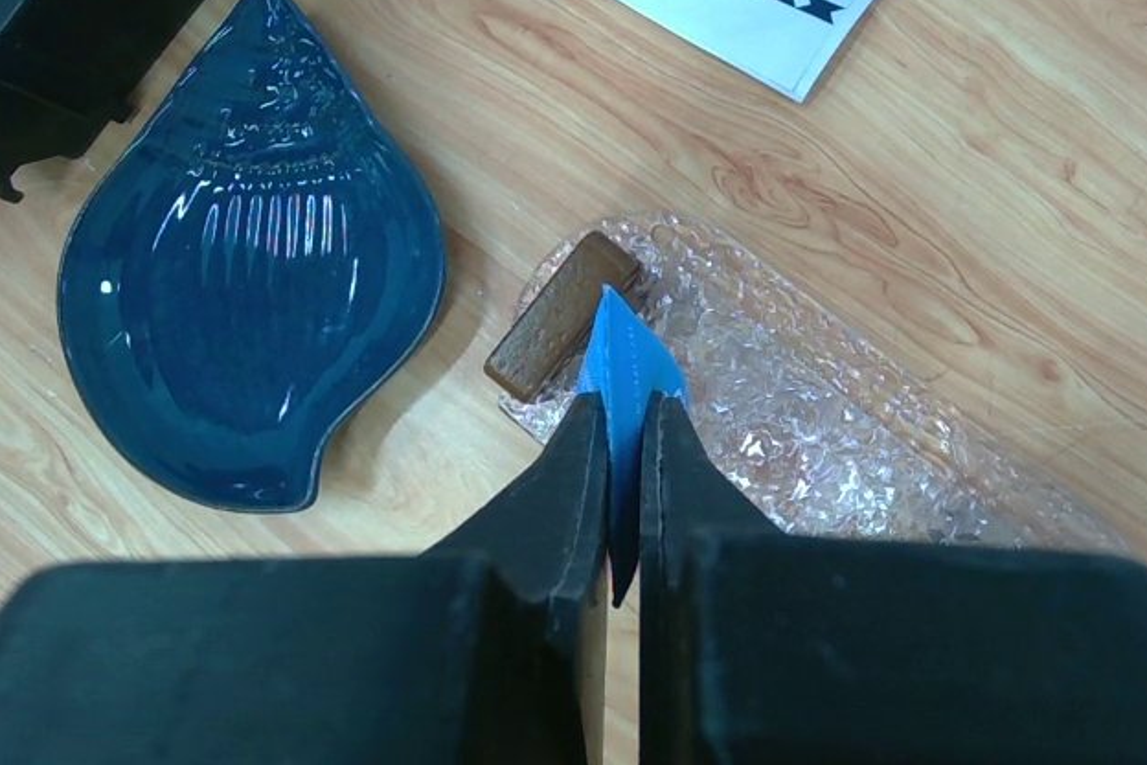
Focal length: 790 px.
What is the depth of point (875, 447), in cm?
32.0
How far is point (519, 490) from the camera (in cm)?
9.8
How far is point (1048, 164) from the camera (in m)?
0.33
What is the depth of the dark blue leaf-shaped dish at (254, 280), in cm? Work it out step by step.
Physical size ≈ 16.7 cm
Edges: (123, 452), (374, 119)
Size in the image = √((374 - 123)² + (452 - 119)²) = 417 px
Distance from the camera = focal length × physical size / size in the image = 790 × 16.7 / 417 = 31.6 cm
